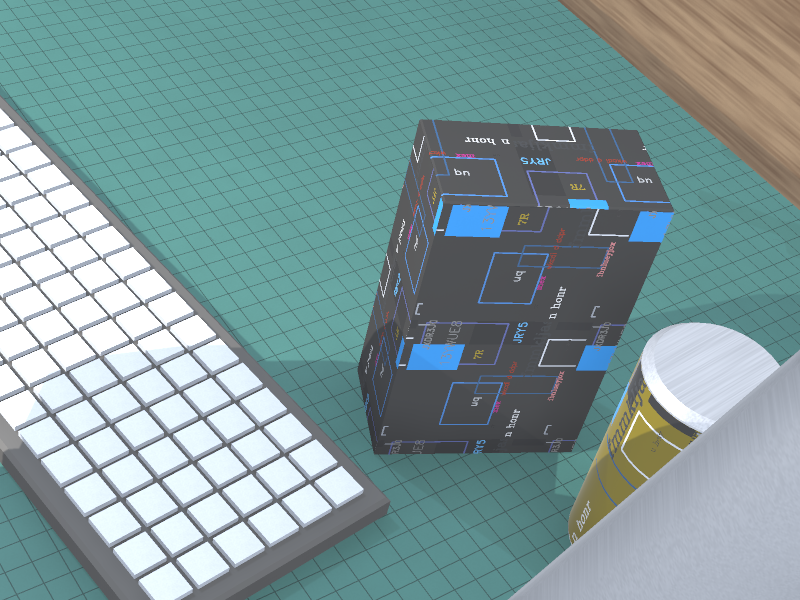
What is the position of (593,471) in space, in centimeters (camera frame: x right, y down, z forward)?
(8.8, 7.8, 62.7)

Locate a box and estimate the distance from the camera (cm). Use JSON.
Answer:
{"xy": [507, 285], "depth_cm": 60.1}

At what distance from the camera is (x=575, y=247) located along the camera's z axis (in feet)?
1.94

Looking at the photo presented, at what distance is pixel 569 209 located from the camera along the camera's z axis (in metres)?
0.57

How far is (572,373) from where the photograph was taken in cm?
65.1

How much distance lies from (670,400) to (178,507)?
0.716ft

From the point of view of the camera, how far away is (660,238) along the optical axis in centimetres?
59.6

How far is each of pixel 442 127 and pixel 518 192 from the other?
1.90 inches

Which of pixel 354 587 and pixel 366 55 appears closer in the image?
pixel 354 587

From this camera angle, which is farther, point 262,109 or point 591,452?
point 262,109

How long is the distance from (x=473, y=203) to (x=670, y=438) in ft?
0.41

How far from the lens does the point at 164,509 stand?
60.4cm

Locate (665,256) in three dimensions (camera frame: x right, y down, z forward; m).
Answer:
(0.158, -0.026, 0.823)

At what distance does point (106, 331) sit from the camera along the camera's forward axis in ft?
2.21

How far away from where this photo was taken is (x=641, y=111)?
3.047ft

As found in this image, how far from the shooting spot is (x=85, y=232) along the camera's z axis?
2.361ft

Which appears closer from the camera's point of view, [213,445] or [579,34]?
[213,445]

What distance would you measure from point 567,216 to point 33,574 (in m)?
0.27
